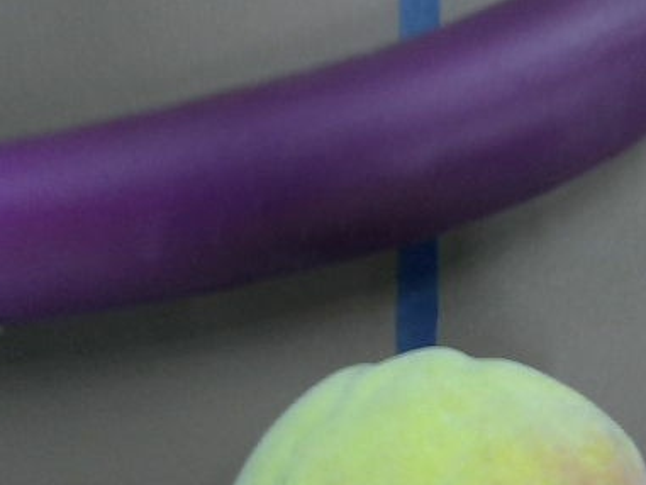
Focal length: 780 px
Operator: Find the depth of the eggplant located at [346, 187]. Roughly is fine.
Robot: 0.15 m
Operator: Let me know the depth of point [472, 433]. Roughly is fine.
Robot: 0.14 m
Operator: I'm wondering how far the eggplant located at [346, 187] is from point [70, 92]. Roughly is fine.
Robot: 0.08 m
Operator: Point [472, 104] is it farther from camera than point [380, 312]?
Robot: No
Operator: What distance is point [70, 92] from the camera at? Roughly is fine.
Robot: 0.18 m
